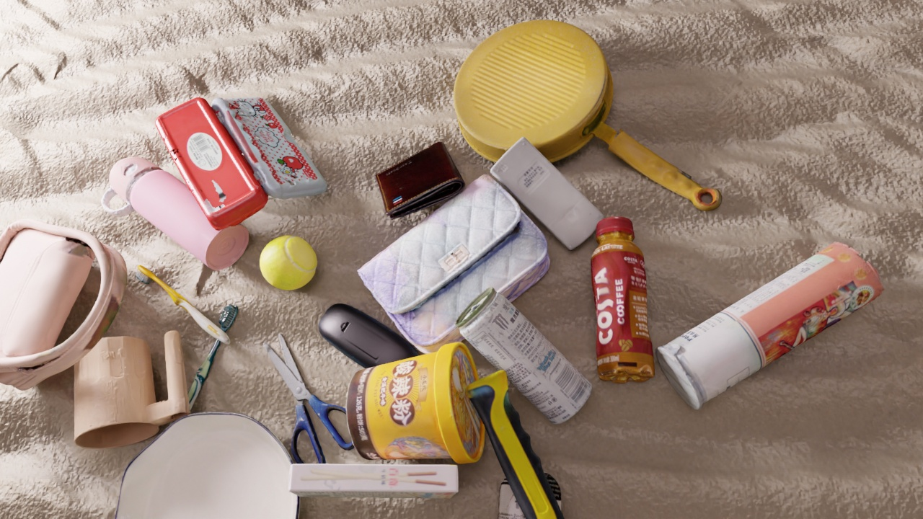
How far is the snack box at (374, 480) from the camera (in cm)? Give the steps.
Endpoints: (290, 479), (458, 481)
Real span ≈ 16.4 cm
Span in the image = √((458 − 290)² + (481 − 479)²) = 168 px
Focal length ≈ 660 px
Distance = focal length × real span / span in the image = 660 × 16.4 / 168 = 64.4 cm
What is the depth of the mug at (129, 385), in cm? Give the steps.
Endpoints: (129, 336), (129, 445)
Real span ≈ 12.3 cm
Span in the image = 445 − 336 = 109 px
Distance = focal length × real span / span in the image = 660 × 12.3 / 109 = 74.5 cm
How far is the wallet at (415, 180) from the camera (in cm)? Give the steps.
Endpoints: (383, 202), (454, 163)
Real span ≈ 9.7 cm
Span in the image = √((454 − 383)² + (202 − 163)²) = 81 px
Distance = focal length × real span / span in the image = 660 × 9.7 / 81 = 79.0 cm
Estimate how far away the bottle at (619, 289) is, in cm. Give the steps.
Endpoints: (613, 216), (627, 382)
Real span ≈ 17.8 cm
Span in the image = √((627 − 613)² + (382 − 216)²) = 167 px
Distance = focal length × real span / span in the image = 660 × 17.8 / 167 = 70.3 cm
